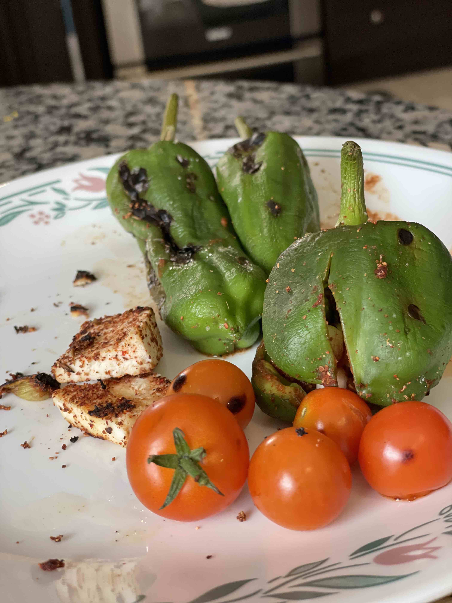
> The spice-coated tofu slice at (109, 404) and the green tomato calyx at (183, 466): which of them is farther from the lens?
The spice-coated tofu slice sits farther back.
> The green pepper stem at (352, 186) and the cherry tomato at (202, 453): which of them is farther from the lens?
The green pepper stem sits farther back.
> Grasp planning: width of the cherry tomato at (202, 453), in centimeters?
It measures about 2.9 centimeters.
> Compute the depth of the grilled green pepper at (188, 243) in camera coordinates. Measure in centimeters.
Looks like 29.3 centimeters.
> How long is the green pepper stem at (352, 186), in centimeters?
Best guess, 2.3 centimeters.
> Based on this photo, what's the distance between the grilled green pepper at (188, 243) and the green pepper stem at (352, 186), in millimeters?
Just about 69 millimeters.
